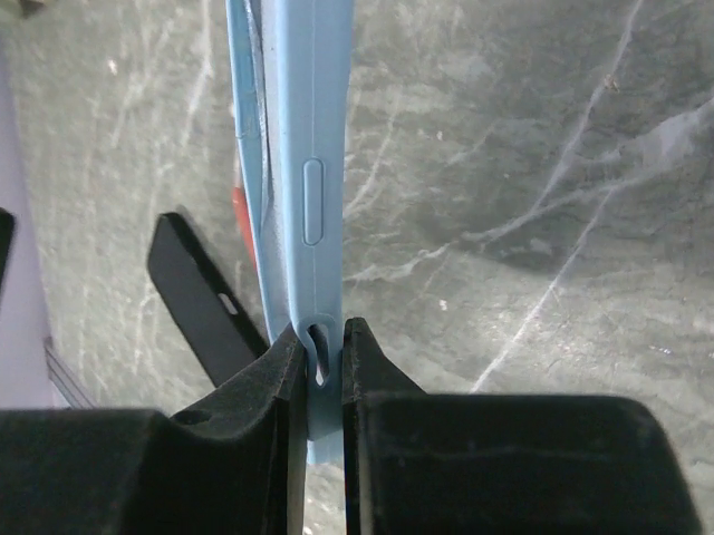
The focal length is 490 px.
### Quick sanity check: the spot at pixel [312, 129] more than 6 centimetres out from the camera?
yes

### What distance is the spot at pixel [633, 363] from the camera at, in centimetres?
17.3 centimetres

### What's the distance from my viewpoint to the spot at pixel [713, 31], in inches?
5.4 inches

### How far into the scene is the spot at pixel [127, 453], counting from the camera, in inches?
1.3 inches

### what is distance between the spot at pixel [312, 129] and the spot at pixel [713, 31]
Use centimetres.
13.0 centimetres

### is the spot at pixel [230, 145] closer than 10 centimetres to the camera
no

